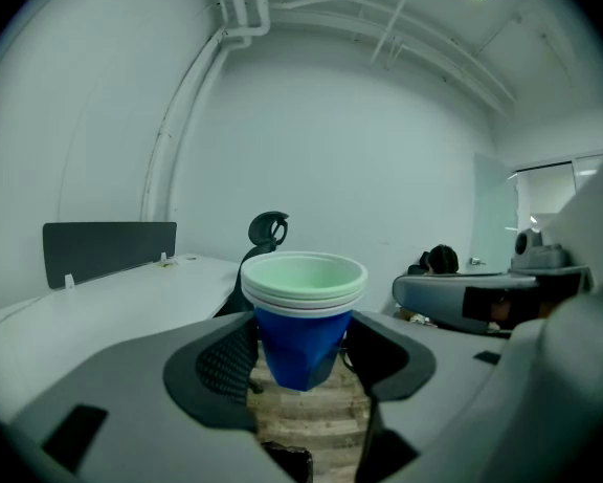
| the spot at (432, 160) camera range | 48.3 in |
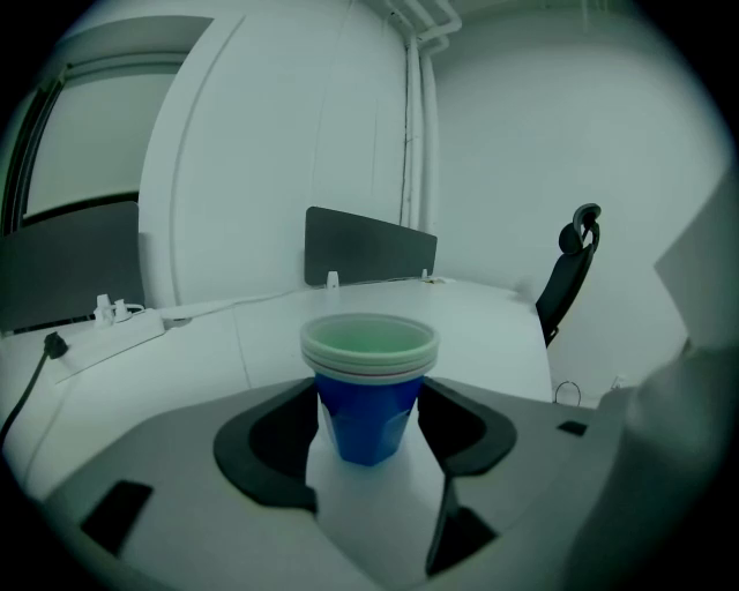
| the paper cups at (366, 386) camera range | 2.5 in |
